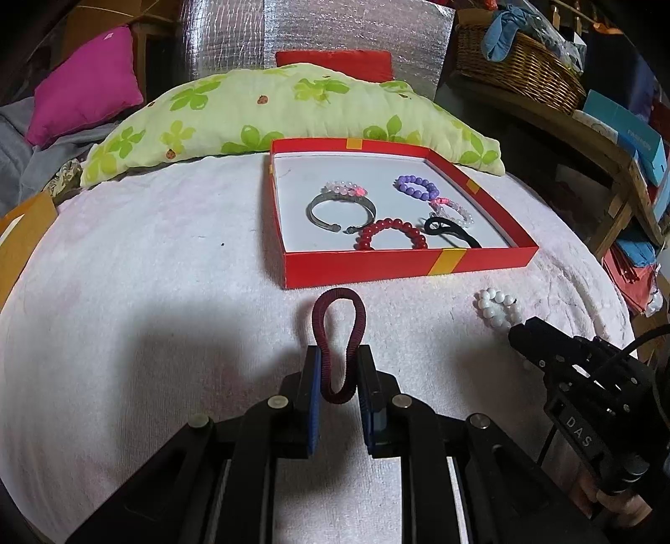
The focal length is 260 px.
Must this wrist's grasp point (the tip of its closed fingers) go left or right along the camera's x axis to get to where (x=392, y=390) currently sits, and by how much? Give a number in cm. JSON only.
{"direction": "right", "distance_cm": 2.1}

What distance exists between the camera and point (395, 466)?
0.356 feet

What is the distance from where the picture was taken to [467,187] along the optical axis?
0.31 m

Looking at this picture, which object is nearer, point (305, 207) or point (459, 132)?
point (305, 207)

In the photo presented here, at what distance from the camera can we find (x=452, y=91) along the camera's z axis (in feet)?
2.49

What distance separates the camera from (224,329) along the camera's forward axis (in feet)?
0.49

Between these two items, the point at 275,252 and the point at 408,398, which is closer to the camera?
the point at 408,398

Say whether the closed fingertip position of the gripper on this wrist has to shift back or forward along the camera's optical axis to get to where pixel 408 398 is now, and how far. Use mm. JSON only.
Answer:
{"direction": "back", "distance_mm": 55}

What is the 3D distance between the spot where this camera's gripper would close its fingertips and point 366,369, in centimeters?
3.9

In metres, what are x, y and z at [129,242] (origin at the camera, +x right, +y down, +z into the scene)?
(-0.204, -0.044, 0.193)

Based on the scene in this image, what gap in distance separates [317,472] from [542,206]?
654mm

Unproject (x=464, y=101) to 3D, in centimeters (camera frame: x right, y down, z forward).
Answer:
(56.3, -80.1, 78.3)

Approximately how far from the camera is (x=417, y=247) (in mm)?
215

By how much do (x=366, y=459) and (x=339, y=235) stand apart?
17.2cm

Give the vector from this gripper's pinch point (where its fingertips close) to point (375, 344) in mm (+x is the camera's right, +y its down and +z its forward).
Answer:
(26, 1, 26)

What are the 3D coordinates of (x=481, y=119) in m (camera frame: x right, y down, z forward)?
(0.659, -0.750, 0.821)

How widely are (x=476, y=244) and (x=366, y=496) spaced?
0.770ft

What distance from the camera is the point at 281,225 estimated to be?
22.1cm

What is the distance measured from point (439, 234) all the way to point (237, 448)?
0.24 m

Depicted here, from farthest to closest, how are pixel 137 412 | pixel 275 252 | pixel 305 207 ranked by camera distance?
pixel 305 207 → pixel 275 252 → pixel 137 412

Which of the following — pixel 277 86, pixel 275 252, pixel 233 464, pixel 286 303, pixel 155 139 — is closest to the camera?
pixel 233 464

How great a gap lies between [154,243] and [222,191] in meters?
0.11

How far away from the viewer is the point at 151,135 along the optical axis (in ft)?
0.96

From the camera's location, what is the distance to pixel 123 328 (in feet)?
0.45

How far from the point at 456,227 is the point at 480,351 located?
12.7cm

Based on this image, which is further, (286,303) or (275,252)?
(275,252)

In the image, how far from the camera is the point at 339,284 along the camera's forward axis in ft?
0.61
